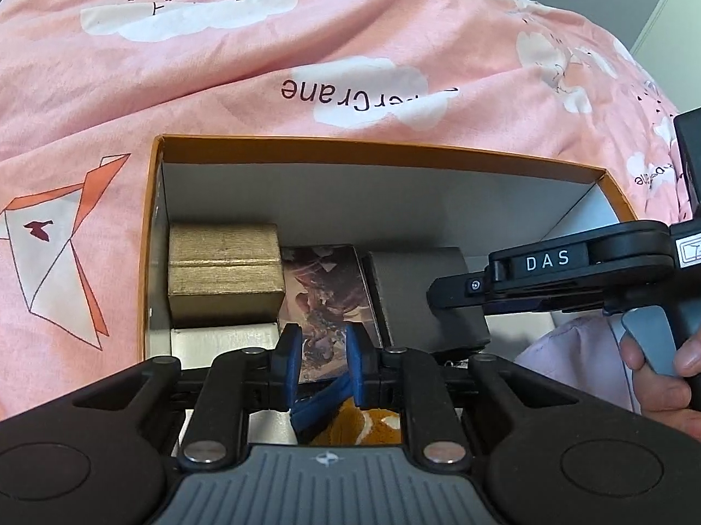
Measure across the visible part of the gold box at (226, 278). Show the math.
True span: about 5.3 cm
Endpoints: (226, 225), (226, 325)
Apparent span = 325 - 225 = 100 px
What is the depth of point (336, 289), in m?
0.245
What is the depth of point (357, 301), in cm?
24.3
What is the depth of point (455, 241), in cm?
28.8
